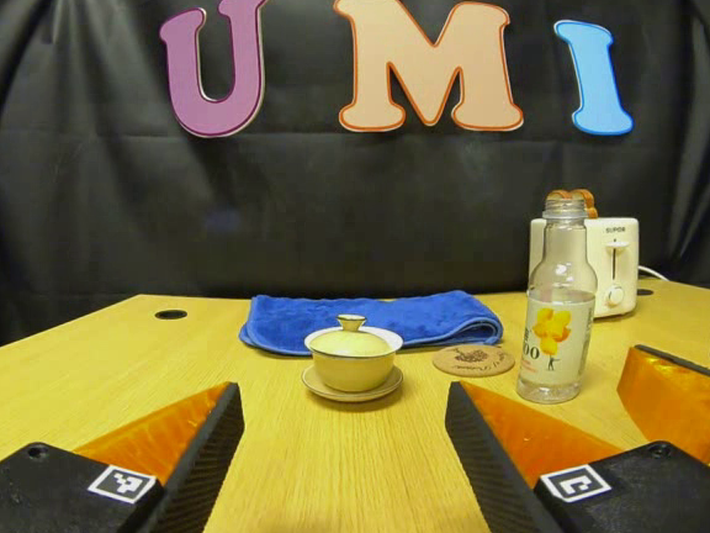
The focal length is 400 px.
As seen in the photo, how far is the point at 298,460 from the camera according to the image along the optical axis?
0.777ft

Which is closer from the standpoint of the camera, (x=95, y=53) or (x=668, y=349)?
(x=668, y=349)

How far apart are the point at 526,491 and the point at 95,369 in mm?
406

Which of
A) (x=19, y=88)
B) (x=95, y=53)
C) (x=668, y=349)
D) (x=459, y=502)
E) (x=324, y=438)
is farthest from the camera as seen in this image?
(x=95, y=53)

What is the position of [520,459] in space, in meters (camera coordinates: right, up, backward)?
(0.046, -0.063, -0.092)

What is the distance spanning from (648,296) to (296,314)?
0.612 metres

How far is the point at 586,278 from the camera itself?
275 mm

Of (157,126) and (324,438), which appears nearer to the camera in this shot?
(324,438)

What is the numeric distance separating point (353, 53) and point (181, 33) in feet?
1.096

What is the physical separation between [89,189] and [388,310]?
608mm

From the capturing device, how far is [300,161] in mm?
648

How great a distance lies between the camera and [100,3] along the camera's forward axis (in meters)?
0.528

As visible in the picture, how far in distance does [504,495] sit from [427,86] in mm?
669

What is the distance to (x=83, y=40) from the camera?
529 millimetres

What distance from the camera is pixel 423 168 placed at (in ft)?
2.124

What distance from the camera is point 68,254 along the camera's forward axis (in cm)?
61.1

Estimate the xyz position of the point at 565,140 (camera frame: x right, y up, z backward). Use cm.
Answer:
(40.2, 25.8, -63.5)

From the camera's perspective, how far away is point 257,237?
691 mm

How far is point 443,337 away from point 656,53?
88.6 centimetres

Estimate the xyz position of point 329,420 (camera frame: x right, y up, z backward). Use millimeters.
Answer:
(-19, -141, -295)

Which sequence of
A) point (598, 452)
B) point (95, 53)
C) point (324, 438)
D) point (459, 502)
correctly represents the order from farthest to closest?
1. point (95, 53)
2. point (324, 438)
3. point (459, 502)
4. point (598, 452)

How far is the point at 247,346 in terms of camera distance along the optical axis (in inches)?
18.36

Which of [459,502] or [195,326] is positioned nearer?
[459,502]
